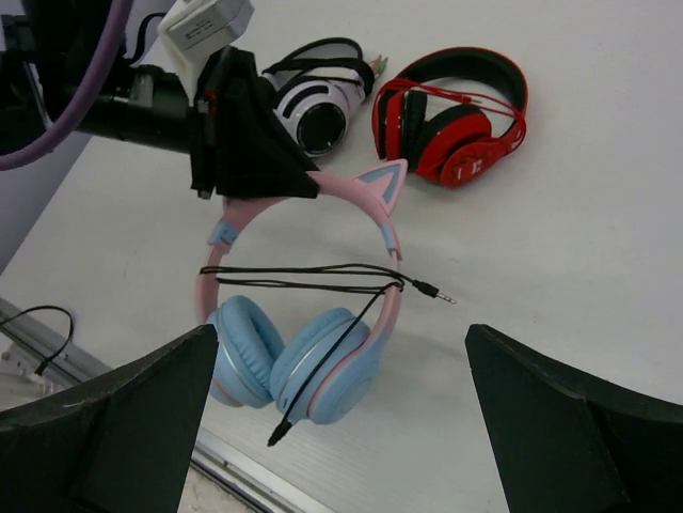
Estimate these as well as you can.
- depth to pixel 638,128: 42.5cm
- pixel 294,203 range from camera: 53.8cm
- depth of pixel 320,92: 48.4cm
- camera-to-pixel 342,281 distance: 47.4cm
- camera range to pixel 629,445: 6.8cm
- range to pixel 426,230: 46.2cm
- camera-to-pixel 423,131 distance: 41.8cm
